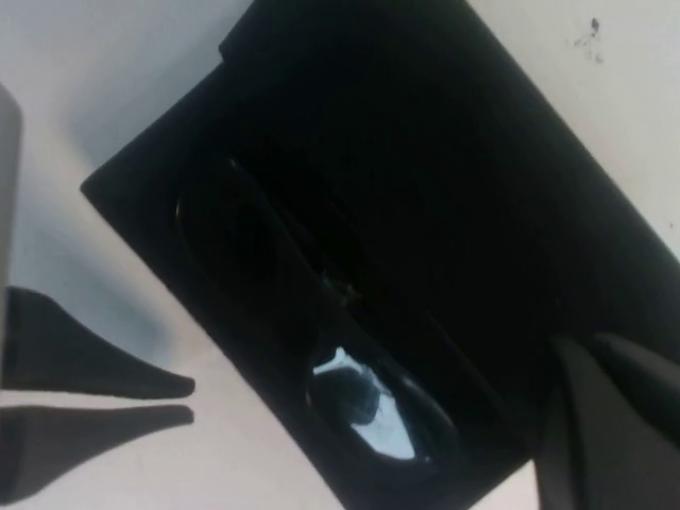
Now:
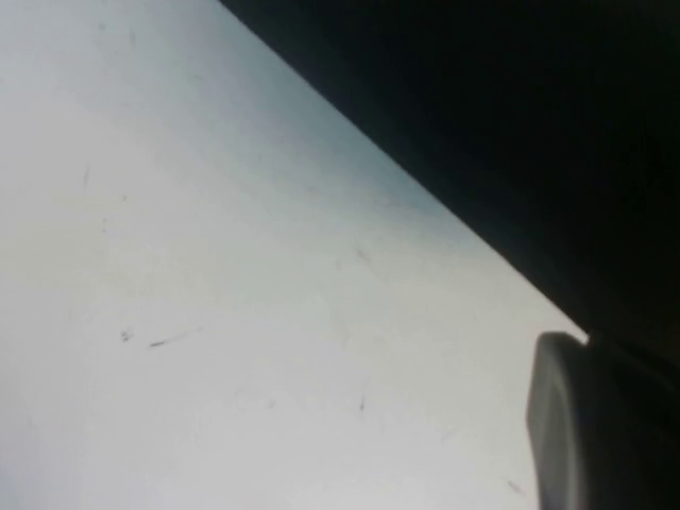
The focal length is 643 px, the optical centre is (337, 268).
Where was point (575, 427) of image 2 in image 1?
on the gripper
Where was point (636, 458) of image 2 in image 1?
on the gripper
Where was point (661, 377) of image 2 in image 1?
on the gripper
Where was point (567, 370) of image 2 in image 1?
on the gripper
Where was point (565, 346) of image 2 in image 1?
on the gripper
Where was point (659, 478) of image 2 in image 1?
on the gripper
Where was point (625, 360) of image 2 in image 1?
on the gripper
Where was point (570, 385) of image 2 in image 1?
on the gripper
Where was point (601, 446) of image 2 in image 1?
on the gripper
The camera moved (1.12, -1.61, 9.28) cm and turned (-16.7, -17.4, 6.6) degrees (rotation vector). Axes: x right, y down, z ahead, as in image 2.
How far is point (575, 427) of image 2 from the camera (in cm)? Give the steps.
Same point in image 1: it moves with the camera, so can't triangulate
Depth: about 8.8 cm
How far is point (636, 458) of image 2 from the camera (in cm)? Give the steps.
Same point in image 1: it moves with the camera, so can't triangulate
Depth: about 7.5 cm
